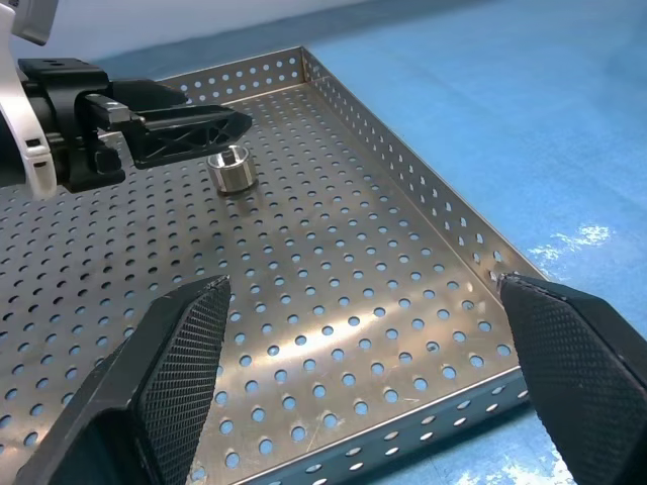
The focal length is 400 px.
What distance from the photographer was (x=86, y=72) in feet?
0.660

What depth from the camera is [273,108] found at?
1.339ft

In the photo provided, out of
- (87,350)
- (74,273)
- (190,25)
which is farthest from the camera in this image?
(190,25)

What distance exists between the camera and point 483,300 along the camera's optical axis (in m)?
0.220

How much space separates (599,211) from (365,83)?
281mm

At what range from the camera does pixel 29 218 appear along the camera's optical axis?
1.112ft

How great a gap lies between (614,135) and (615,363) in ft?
1.142

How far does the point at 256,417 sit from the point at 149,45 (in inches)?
22.45

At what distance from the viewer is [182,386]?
7.2 centimetres

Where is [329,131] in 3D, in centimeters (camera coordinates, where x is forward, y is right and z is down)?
(37.1, 0.9, -10.4)

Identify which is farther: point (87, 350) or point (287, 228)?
point (287, 228)

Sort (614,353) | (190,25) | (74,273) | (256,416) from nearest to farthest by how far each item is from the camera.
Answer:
(614,353)
(256,416)
(74,273)
(190,25)

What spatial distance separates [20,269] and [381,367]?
27.3 centimetres

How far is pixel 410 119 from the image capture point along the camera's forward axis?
383mm

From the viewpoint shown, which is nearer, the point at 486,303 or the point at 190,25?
the point at 486,303

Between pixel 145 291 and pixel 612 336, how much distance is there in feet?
0.825

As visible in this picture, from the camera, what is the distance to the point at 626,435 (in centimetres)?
6.2

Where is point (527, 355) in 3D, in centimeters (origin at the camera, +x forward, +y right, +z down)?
(9.0, 4.7, 2.5)

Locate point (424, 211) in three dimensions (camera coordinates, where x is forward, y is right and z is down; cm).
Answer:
(27.1, 7.1, -2.1)

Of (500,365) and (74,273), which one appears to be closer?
(500,365)

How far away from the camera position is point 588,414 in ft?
0.226

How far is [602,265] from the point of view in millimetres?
233

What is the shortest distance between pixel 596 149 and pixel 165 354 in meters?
0.367
